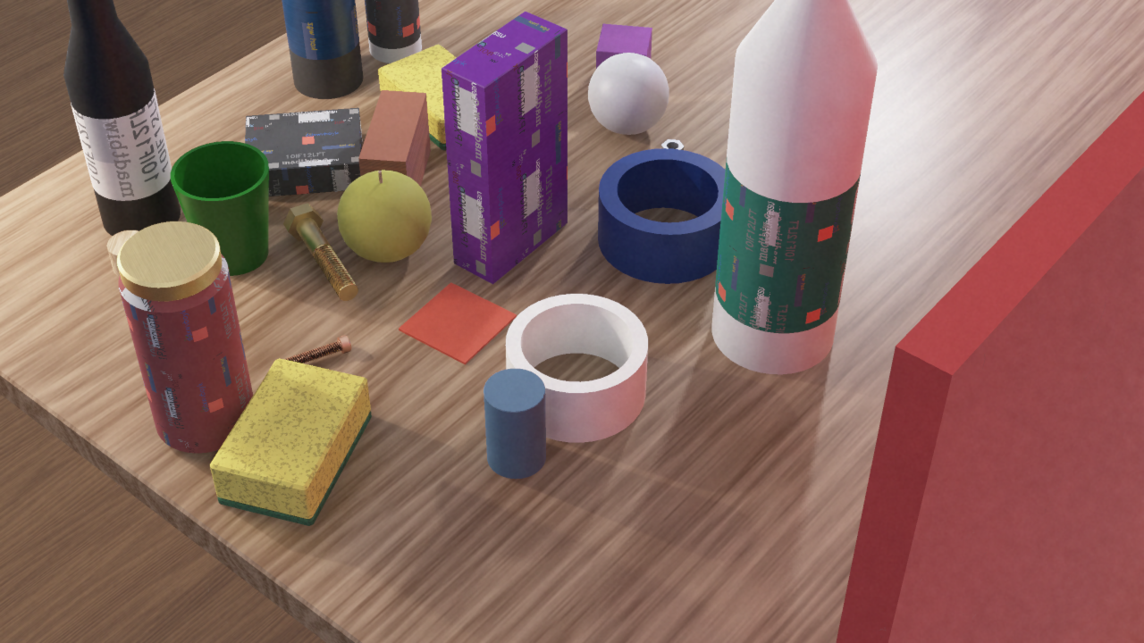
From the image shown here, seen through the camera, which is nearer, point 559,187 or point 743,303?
point 743,303

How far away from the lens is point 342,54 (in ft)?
4.331

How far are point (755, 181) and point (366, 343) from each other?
0.311 metres

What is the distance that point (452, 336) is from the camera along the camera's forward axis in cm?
112.9

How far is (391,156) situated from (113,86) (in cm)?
20.7

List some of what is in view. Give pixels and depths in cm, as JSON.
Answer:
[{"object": "ball", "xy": [628, 94], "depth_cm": 126.0}]

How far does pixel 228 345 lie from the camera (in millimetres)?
998

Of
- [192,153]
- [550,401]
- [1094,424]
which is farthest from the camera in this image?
[192,153]

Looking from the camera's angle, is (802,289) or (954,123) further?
(954,123)

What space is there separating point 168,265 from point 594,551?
0.317 meters

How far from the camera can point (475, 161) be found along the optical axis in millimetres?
1101

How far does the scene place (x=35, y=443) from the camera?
2269 mm

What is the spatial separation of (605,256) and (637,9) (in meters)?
0.351

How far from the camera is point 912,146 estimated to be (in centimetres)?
129.7

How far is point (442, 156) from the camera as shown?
50.61 inches

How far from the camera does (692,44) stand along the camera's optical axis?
1.406m

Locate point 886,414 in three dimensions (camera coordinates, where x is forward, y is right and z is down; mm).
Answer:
(508, 102, 30)

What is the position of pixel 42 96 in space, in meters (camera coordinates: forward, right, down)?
(2.895, -0.975, -0.416)
